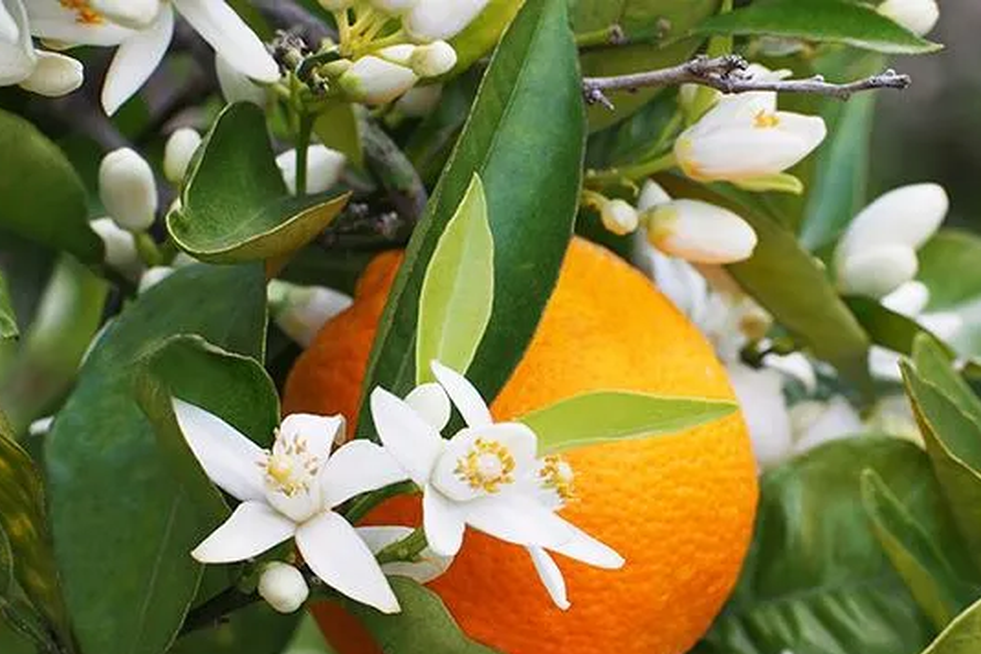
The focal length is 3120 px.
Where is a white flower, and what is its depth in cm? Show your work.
Location: (483, 477)
Endpoints: (376, 389), (618, 566)
Span in the image = √((618 − 376)² + (566 − 389)²) = 300 px
Real span ≈ 4.1 cm
Depth = focal length × real span / span in the image = 3120 × 4.1 / 300 = 42.6 cm
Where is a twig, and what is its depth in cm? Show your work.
Location: (730, 81)
Endpoints: (584, 81), (906, 81)
Span in the image = 906 − 584 = 322 px
Real span ≈ 4.8 cm
Depth = focal length × real span / span in the image = 3120 × 4.8 / 322 = 46.5 cm
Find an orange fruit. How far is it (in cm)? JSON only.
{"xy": [611, 495], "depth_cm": 46.5}
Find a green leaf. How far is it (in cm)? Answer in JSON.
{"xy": [138, 471], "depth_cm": 45.8}
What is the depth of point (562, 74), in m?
0.457
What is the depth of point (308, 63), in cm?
45.4
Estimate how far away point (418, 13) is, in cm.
45.2
